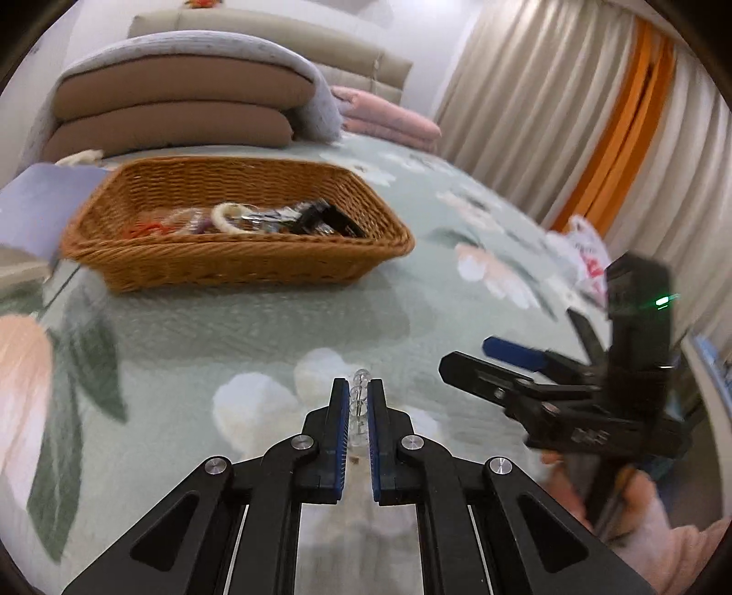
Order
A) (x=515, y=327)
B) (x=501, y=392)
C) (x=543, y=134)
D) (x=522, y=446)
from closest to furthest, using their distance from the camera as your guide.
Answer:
(x=501, y=392), (x=522, y=446), (x=515, y=327), (x=543, y=134)

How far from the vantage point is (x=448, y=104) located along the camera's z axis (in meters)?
1.803

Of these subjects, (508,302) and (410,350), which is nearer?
(410,350)

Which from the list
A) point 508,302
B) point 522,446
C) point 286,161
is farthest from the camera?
point 508,302

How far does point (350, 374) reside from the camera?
196 millimetres

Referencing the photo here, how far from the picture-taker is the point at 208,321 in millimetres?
185

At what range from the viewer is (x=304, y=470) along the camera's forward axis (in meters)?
0.071

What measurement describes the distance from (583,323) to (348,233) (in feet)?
1.675

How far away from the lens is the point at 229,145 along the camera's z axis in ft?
1.672

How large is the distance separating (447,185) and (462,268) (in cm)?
59.5

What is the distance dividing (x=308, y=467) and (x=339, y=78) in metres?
1.992

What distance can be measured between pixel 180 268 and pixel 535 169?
196.7cm

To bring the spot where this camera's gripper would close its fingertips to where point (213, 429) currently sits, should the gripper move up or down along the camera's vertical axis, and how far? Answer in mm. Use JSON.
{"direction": "down", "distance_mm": 31}

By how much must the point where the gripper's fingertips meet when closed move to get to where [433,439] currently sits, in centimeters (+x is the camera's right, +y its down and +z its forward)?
(5.2, 5.3, 4.8)

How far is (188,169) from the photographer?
0.793 feet

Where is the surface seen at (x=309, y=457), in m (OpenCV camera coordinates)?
(-0.015, 0.042, 0.073)

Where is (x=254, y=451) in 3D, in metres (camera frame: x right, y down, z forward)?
(-0.058, 0.076, 0.135)

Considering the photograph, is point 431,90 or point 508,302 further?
point 431,90

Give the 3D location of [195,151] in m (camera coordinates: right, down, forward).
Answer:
(-0.338, -0.331, 0.436)

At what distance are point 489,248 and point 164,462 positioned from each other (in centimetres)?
56.9

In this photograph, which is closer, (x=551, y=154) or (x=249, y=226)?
(x=249, y=226)

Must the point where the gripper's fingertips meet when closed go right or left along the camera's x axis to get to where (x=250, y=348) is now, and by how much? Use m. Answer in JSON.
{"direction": "left", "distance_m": 0.075}

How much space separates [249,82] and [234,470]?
69.9cm

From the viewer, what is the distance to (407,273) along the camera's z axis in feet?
1.047

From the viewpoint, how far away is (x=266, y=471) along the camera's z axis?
0.209 feet

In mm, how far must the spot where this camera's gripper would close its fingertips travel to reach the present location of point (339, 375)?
64

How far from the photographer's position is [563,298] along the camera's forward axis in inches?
19.32
